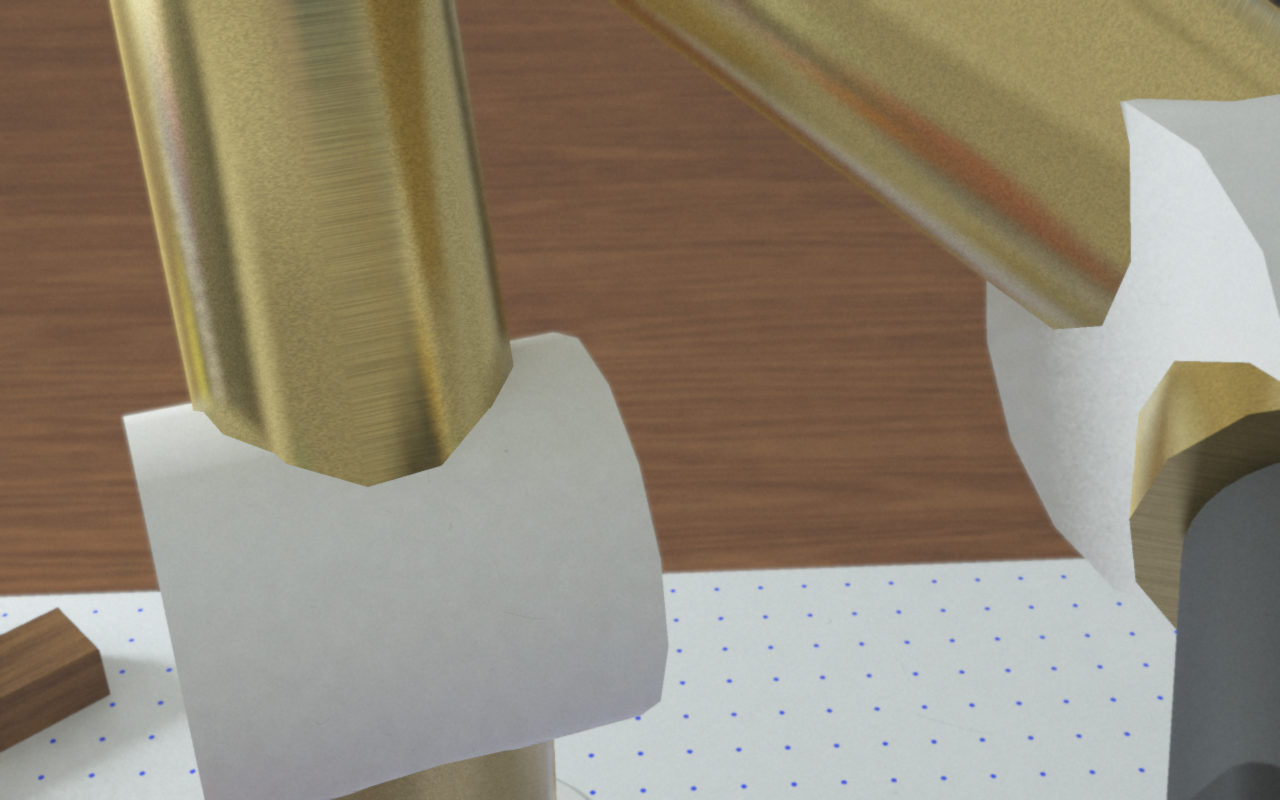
Input: distance camera the point at 795,119
No need to be exact.
Output: Approx. 36 centimetres
Input: Determine whether the point at 176,118 is located at a distance greater than 20 centimetres from the camera.
Output: Yes
Input: Which is further off, the point at 411,765 or the point at 924,130?
Output: The point at 411,765
Input: Does the point at 650,283 lie farther from the camera than the point at 980,769?
Output: Yes
Input: What distance separates the point at 369,788 from the camera? No need to be exact.
Output: Approx. 42 centimetres
